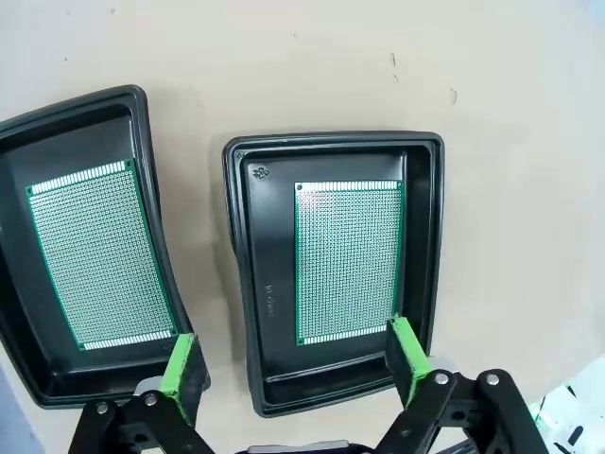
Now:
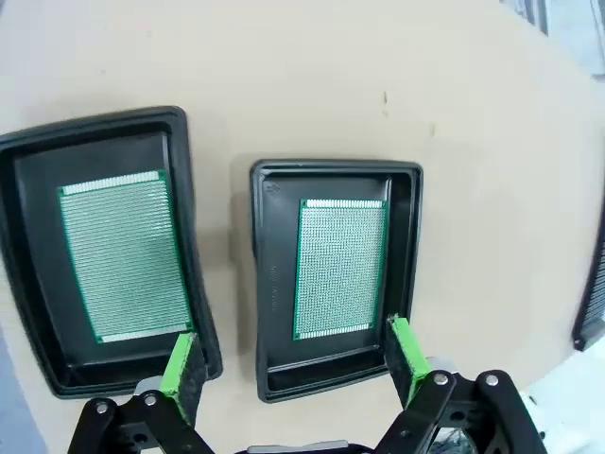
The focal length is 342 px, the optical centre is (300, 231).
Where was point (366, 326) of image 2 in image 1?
[383, 328]
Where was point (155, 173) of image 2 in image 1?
[122, 163]
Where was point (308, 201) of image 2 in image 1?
[305, 185]
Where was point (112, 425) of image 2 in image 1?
on the gripper
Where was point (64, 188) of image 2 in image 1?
[32, 187]
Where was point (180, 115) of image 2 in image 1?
[138, 95]
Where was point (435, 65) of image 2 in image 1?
[450, 22]
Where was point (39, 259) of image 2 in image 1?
[14, 264]
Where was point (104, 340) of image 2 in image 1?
[86, 347]
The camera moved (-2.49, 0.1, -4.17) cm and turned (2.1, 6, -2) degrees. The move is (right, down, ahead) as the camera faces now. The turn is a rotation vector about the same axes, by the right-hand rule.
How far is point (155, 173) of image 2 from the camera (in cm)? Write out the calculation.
In image 1: (122, 163)
Lens distortion: too large to triangulate
Depth: about 21.4 cm
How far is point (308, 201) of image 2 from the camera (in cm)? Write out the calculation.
In image 1: (305, 185)
Lens distortion: small
Without the rotation = (305, 185) rotated by (-2.1, -6, 2) degrees = (271, 197)
Disparity in x = 271 - 308 = -37 px
Pixels from centre = 271 - 300 = -29 px
Depth = (focal length * move right - pixels from centre * move ahead) / disparity = (342 * (-2.49) - (-29) * (-4.17)) / (-37) = (-851.58 - 120.93) / (-37) = -972.51 / (-37) = 26.3 cm
